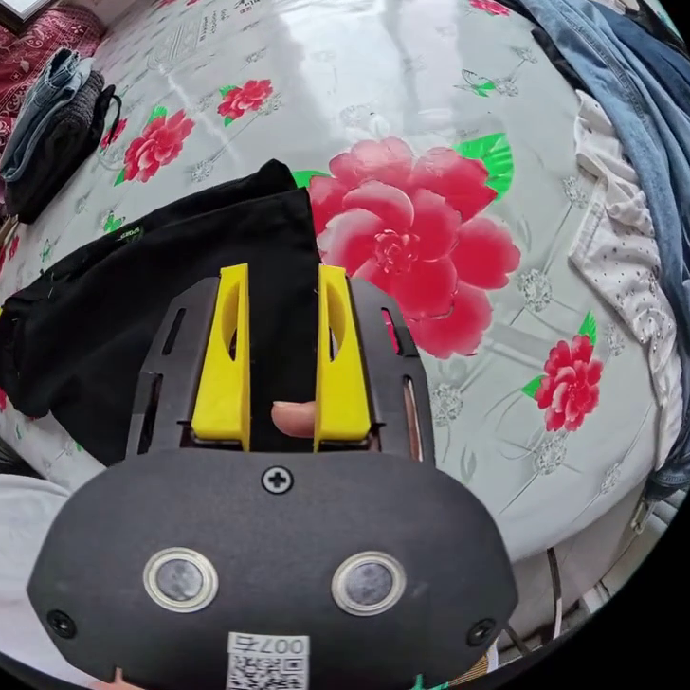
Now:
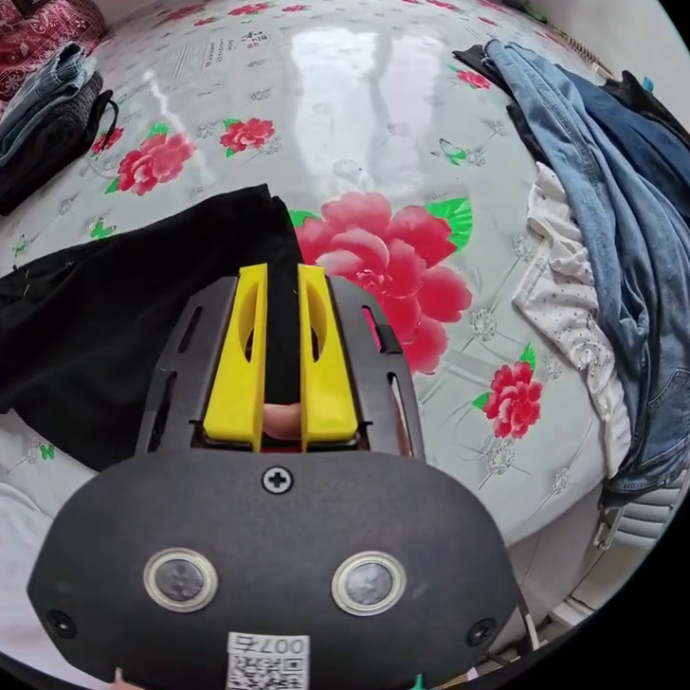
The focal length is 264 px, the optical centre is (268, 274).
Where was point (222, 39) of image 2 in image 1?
[214, 11]
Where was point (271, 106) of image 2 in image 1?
[268, 65]
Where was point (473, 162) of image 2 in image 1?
[504, 92]
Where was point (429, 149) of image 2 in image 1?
[451, 82]
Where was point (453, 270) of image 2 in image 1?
[495, 222]
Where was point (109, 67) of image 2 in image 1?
[111, 63]
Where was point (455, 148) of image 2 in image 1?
[481, 78]
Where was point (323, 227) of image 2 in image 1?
[333, 185]
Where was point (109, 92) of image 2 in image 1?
[112, 87]
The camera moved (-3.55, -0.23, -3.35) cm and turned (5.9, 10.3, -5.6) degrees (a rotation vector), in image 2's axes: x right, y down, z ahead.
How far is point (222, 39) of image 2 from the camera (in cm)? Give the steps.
In image 1: (214, 11)
Lens distortion: too large to triangulate
Depth ≈ 53.8 cm
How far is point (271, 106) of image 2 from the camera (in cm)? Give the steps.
In image 1: (268, 65)
Lens distortion: too large to triangulate
Depth ≈ 37.1 cm
